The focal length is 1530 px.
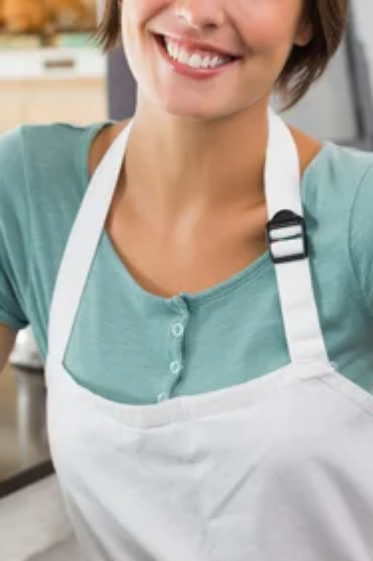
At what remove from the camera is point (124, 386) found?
1324 mm

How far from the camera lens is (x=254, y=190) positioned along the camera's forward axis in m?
1.37

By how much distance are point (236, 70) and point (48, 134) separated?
0.78ft

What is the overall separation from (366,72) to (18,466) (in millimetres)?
1608

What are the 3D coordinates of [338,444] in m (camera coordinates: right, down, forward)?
(0.13, 0.14, 1.31)

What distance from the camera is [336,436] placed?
4.29 ft

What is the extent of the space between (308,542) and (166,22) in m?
0.46

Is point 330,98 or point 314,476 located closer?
point 314,476

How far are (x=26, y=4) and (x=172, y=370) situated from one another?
1.80m

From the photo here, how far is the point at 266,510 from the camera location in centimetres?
131

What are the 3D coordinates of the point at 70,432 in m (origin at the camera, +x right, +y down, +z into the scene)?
(-0.10, 0.13, 1.33)

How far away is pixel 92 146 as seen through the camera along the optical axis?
145cm

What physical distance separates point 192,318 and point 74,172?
0.20 meters

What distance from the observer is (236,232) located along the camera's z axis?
1.35m

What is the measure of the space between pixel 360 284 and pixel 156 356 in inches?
7.3

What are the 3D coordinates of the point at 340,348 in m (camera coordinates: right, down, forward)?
(0.13, 0.06, 1.32)

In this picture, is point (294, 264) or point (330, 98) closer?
point (294, 264)

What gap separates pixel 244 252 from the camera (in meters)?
1.35

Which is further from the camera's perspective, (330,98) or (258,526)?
(330,98)

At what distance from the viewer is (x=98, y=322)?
1.35 metres

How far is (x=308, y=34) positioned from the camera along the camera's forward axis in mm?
1391
